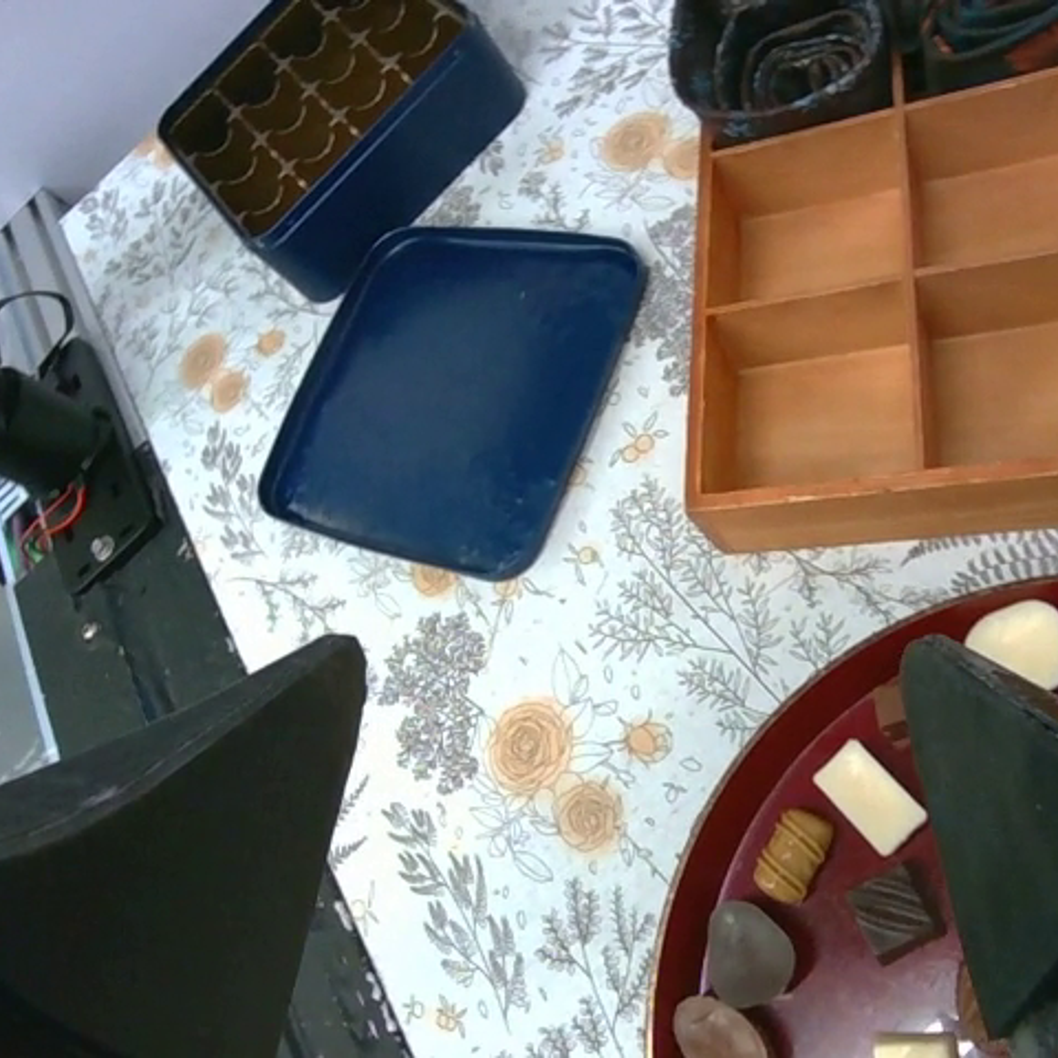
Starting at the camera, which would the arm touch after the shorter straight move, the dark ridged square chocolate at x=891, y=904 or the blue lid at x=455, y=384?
The dark ridged square chocolate.
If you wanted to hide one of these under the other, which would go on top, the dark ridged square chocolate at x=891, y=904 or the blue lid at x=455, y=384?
The blue lid.
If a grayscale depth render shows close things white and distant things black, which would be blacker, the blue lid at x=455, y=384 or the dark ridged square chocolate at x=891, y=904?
The blue lid.
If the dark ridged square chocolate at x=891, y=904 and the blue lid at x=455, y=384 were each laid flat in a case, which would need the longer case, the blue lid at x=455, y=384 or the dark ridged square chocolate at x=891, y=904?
The blue lid.
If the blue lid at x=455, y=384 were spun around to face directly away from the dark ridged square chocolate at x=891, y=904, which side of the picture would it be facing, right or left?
Left.
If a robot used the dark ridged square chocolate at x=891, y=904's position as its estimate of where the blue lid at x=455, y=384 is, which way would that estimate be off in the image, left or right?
Right.
